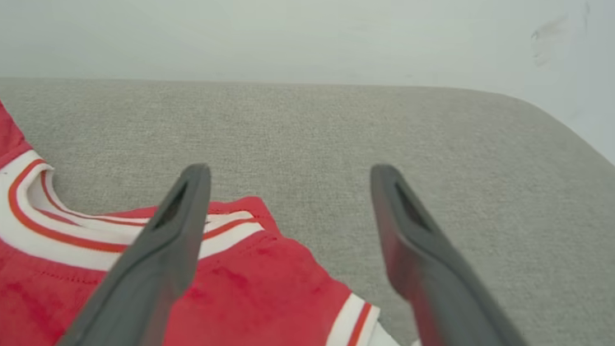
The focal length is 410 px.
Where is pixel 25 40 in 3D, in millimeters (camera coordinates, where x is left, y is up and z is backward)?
(379, 177, -505)

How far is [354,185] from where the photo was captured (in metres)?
0.275

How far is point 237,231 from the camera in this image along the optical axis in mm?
192

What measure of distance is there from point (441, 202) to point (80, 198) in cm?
22.9

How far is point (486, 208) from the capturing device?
0.275m

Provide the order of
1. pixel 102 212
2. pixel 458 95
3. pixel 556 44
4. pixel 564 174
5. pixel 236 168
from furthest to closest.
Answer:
1. pixel 556 44
2. pixel 458 95
3. pixel 564 174
4. pixel 236 168
5. pixel 102 212

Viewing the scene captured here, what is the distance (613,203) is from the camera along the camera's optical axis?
0.992ft

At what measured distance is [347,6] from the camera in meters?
0.531

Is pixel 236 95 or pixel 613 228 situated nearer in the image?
pixel 613 228

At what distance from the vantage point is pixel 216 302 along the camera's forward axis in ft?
0.552

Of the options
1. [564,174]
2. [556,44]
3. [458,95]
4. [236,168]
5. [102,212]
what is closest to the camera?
[102,212]

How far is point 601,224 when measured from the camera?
280 mm

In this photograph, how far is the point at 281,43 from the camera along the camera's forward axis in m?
0.549

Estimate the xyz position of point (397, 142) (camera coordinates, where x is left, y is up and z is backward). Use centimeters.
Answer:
(-7.1, 2.4, -32.6)

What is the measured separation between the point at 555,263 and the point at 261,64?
43.6 cm

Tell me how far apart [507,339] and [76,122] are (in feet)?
1.078

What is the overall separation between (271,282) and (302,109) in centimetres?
21.4

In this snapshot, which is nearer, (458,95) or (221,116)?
(221,116)

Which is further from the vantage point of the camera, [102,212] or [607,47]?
[607,47]

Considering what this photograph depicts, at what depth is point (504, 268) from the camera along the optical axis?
23.5cm

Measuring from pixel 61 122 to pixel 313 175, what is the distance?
20.4 centimetres

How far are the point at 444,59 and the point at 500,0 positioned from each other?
10.5cm

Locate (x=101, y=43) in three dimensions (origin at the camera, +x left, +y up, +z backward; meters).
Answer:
(0.279, 0.176, -0.520)
